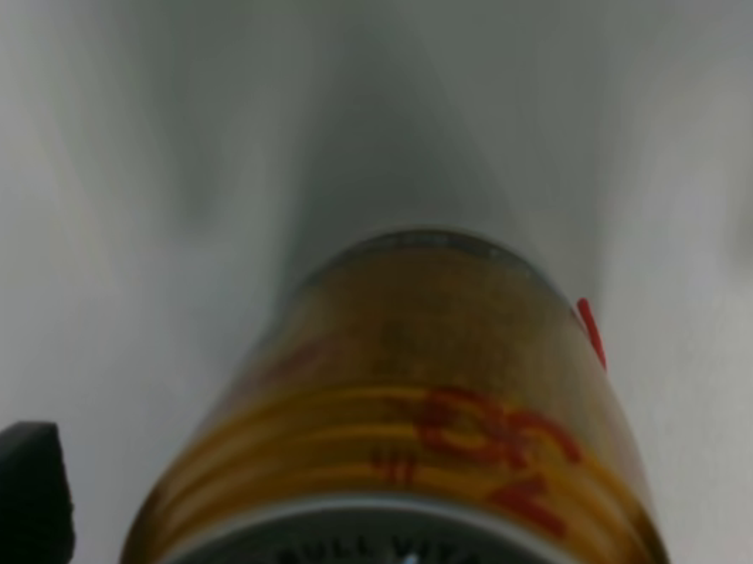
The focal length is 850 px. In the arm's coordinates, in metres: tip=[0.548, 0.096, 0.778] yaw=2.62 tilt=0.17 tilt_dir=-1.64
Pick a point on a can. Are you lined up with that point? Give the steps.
Can: pixel (427, 407)
Where the gripper would land: (450, 372)
Error right in the image ≈ -0.001 m
Error up in the image ≈ 0.026 m (measured parallel to the ground, though from here the point appears below the landing spot)
Image right, in the arm's axes = (cos(yaw), sin(yaw)) = (cos(2.62), sin(2.62)) = (-0.867, 0.498)
Image up, in the arm's axes = (-sin(yaw), cos(yaw)) = (-0.498, -0.867)
Move = error right × image right + error up × image up = -0.001 × (-0.867, 0.498) + 0.026 × (-0.498, -0.867) = (-0.012, -0.023) m
Goal = tip + move = (0.548, 0.096) + (-0.012, -0.023) = (0.536, 0.073) m
Distance to move = √((-0.012)² + (-0.023)²) = 0.026 m
Lined up (within 0.02 m)? 0.026 ≥ 0.02, so no
